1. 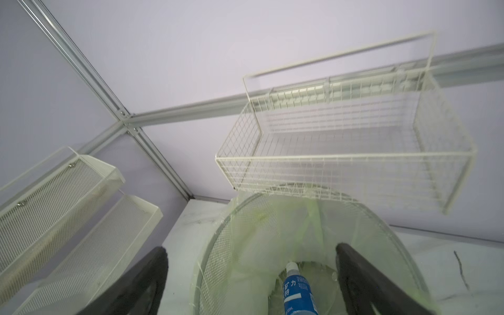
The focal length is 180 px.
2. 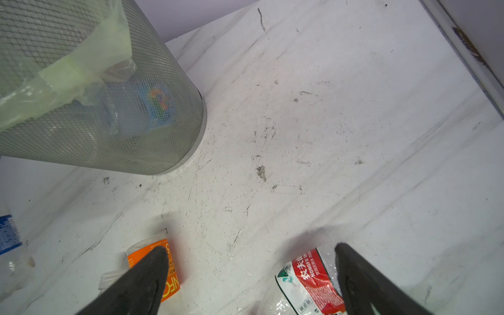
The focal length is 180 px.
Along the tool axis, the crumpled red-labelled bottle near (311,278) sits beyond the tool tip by 63 mm.
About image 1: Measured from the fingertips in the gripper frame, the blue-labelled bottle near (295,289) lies 91 mm right, 280 mm down and 127 mm forward.
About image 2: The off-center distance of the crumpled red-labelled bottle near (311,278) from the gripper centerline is 76 mm right.
